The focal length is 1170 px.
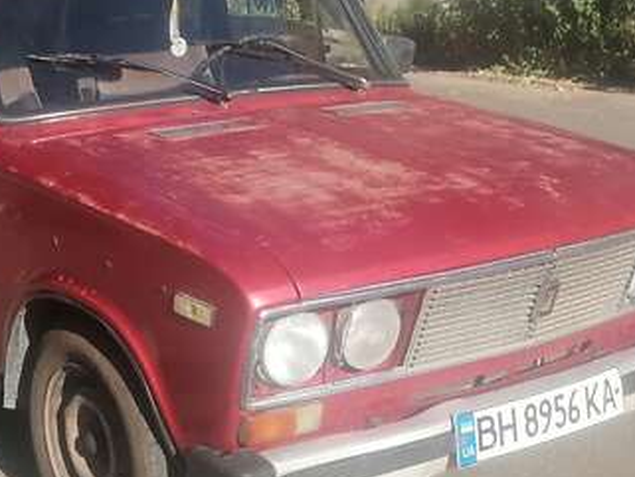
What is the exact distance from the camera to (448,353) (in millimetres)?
3263

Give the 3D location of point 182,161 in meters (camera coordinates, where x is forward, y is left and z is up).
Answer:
(3.43, 0.40, 0.23)

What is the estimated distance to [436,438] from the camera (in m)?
3.12

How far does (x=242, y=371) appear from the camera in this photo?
9.30ft

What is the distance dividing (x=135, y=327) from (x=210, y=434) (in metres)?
0.36

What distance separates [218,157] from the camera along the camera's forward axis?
3506mm

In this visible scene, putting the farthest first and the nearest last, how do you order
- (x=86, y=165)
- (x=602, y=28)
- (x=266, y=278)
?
(x=602, y=28), (x=86, y=165), (x=266, y=278)

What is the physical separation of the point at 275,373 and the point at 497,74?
14.4 metres

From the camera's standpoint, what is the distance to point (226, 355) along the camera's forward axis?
2.83 metres

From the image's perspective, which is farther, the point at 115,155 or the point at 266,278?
the point at 115,155

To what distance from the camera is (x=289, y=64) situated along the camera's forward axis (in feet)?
14.5

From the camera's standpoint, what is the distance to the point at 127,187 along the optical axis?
3212mm

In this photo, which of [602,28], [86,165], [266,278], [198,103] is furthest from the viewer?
[602,28]

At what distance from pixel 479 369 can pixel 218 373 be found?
84cm

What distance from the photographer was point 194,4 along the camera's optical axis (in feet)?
14.2

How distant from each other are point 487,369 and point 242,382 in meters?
0.84

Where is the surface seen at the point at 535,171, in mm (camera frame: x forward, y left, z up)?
(3688, -650, 201)

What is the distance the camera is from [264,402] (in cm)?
292

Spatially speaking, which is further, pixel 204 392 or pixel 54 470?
pixel 54 470

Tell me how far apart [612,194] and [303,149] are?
3.04 ft

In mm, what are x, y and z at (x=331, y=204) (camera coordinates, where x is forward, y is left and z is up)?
(3203, -33, 90)

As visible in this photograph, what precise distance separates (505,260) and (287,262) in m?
0.66

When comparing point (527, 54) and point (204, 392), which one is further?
point (527, 54)
